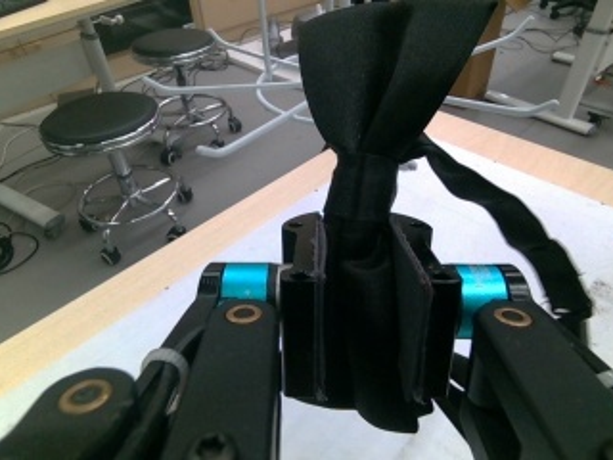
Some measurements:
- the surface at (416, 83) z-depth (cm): 9
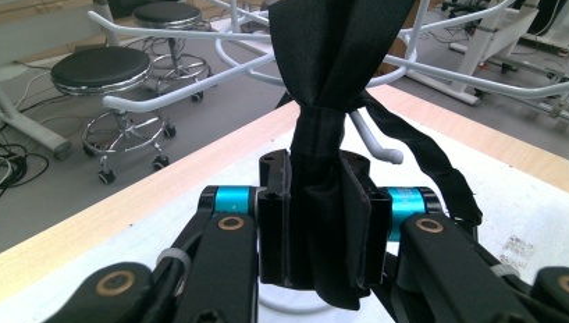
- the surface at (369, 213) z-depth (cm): 8
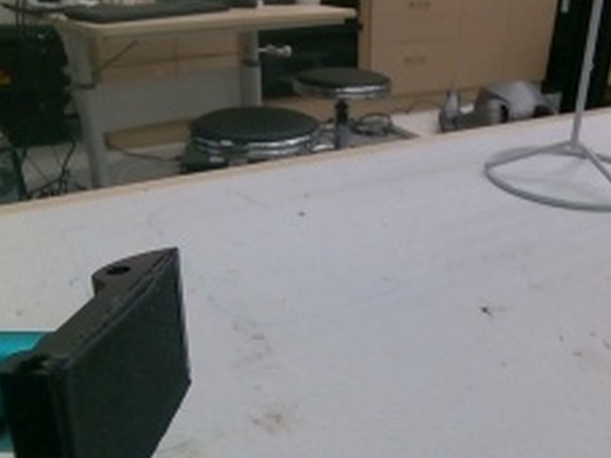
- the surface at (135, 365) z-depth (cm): 8
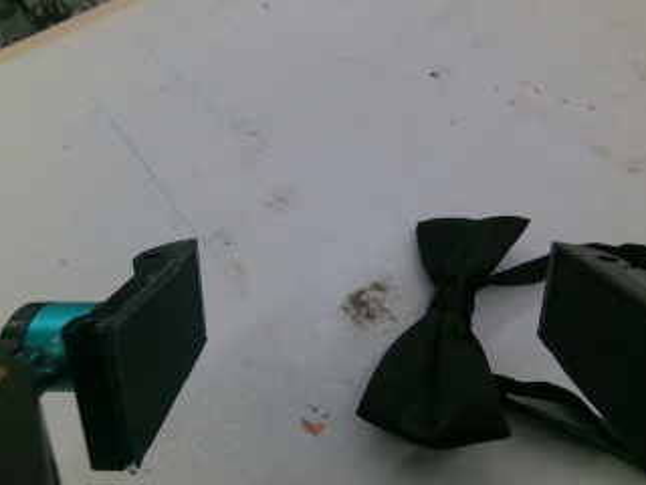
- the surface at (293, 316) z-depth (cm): 19
